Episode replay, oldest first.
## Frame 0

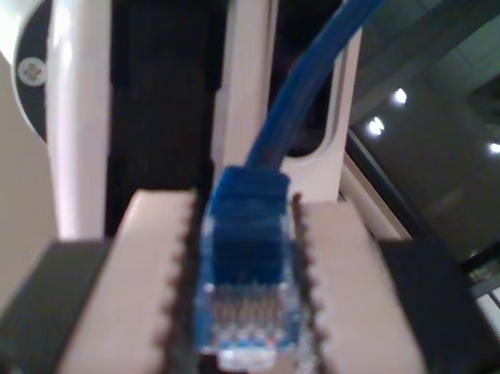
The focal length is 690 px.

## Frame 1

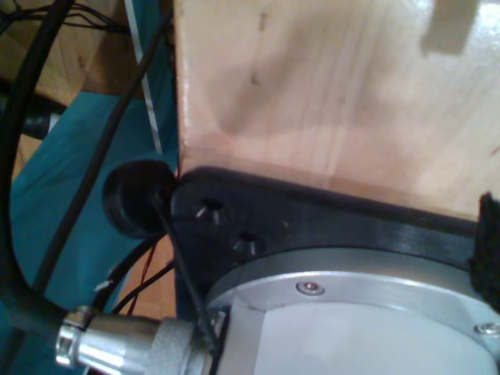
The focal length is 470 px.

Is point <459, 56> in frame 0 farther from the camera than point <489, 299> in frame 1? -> yes
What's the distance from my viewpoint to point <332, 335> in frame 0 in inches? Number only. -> 3.3
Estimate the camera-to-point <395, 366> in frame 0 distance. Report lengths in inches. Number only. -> 3.0
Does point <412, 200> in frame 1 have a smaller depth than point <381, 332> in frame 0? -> no
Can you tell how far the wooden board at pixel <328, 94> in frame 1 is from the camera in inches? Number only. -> 4.4
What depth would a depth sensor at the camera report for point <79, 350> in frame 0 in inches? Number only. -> 3.1
